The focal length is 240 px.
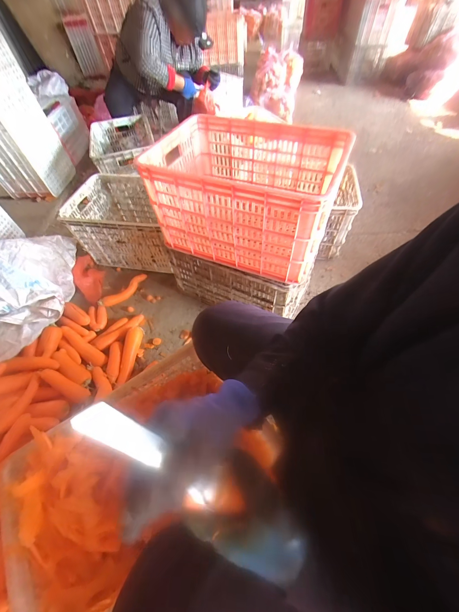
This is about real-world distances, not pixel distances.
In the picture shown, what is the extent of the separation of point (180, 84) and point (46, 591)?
2.80 meters

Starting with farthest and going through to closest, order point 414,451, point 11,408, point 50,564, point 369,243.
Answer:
point 369,243 → point 11,408 → point 50,564 → point 414,451

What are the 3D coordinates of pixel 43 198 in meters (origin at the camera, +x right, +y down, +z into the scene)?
(-1.435, -0.829, 1.868)

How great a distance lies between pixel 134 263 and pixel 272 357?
43.68 inches

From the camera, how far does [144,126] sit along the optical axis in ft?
6.95

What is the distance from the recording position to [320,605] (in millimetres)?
203

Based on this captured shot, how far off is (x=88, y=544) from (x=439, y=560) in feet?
1.80

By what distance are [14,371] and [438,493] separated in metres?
1.10

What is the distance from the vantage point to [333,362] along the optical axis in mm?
326

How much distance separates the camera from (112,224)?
1.04 metres

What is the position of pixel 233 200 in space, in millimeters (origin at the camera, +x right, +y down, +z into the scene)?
(11, -267, 611)

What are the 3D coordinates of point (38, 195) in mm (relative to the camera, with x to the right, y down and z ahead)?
(-1467, -854, 1868)

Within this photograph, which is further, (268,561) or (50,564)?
(50,564)

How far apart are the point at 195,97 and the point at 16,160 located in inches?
58.44

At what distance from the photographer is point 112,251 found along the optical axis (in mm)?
1182

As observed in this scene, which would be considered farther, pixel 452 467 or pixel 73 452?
pixel 73 452

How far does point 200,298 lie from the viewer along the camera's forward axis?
1.08m

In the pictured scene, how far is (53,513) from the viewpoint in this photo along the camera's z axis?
45.0 centimetres

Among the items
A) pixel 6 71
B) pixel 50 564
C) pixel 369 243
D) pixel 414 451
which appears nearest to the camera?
pixel 414 451

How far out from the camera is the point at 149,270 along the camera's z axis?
4.197ft

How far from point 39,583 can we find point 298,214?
0.90 meters

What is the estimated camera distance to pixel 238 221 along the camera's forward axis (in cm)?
65.1

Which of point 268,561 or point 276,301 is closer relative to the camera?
point 268,561
